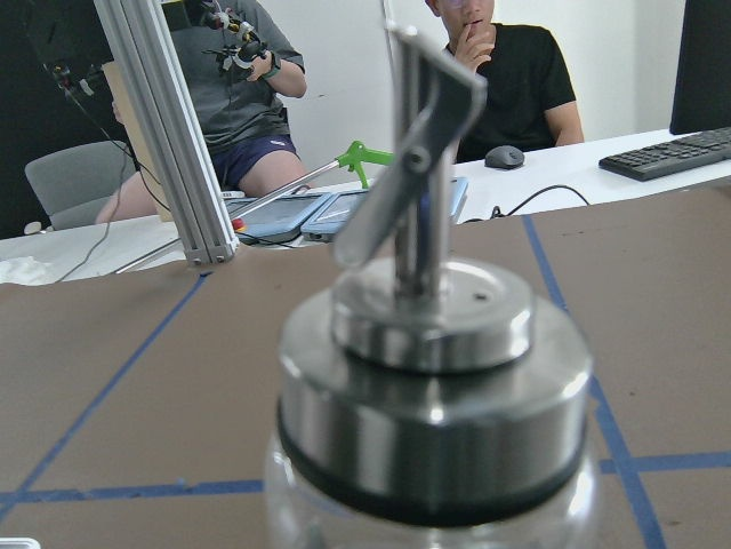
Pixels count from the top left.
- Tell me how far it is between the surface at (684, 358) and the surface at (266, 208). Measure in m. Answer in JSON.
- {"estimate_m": 0.955}
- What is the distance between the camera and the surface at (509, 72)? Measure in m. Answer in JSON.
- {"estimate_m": 1.482}
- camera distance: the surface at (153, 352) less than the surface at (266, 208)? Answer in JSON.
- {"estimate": true}
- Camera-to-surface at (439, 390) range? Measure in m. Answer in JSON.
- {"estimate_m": 0.161}
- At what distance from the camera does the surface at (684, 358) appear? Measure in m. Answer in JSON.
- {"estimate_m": 0.355}
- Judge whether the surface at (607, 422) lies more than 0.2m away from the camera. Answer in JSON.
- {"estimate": true}
